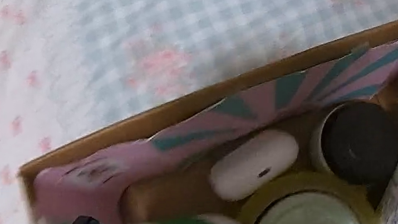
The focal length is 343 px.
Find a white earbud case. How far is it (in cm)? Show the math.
Location: (256, 164)
Opposite edges: (214, 191), (294, 137)
Size in the image = √((294 - 214)² + (191 - 137)²) = 97 px
True size ≈ 6.4 cm
Distance from the camera = focal length · true size / size in the image = 343 · 6.4 / 97 = 22.6 cm
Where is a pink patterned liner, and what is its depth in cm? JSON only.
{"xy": [295, 89], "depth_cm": 18.7}
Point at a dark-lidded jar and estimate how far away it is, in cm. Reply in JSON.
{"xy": [359, 139], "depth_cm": 20.6}
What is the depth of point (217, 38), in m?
0.278
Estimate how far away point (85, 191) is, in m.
0.183
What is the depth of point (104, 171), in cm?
18.0
